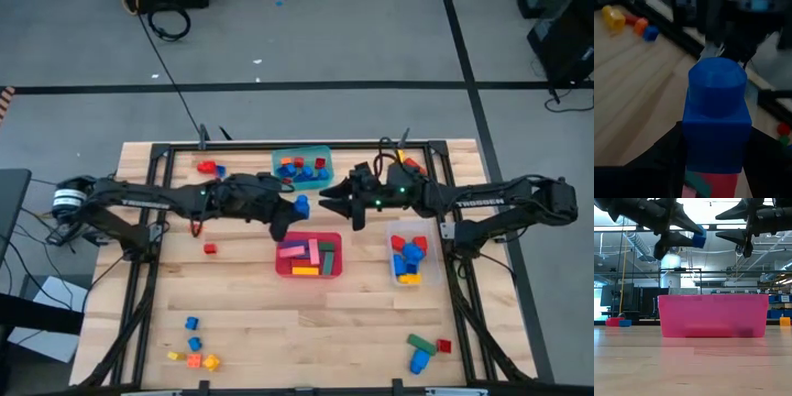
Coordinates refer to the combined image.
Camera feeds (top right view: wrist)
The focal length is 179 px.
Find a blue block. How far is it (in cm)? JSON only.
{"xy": [716, 112], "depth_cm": 8.0}
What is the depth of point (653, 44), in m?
0.493
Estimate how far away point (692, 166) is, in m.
0.097
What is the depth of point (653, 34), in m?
0.482
